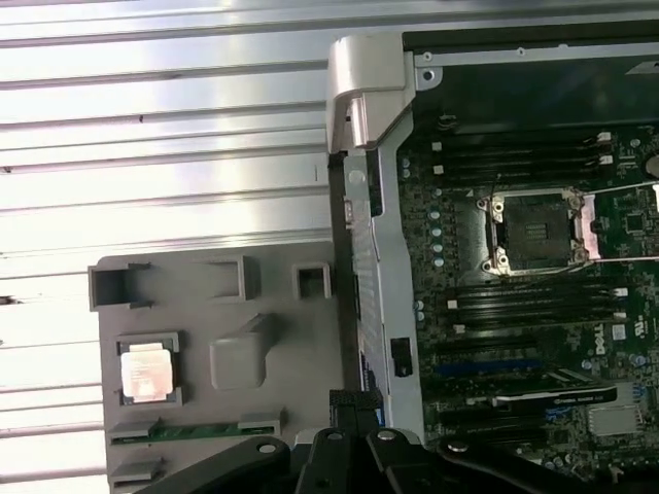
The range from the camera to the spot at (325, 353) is 365 mm.
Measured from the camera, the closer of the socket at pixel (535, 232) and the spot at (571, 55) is the spot at (571, 55).
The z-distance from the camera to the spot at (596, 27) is 214 mm.
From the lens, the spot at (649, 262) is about 365 mm away.
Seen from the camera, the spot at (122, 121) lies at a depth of 376 mm.
